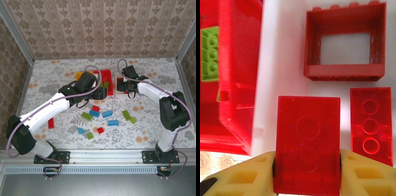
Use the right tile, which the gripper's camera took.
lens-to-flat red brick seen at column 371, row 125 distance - 0.128 m
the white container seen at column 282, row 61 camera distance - 0.108 m
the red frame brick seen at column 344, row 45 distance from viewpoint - 0.159 m
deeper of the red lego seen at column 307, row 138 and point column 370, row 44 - point column 370, row 44
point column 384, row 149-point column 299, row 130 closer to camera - point column 299, row 130
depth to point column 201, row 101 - 0.208 m
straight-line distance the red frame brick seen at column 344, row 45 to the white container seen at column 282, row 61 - 0.082 m
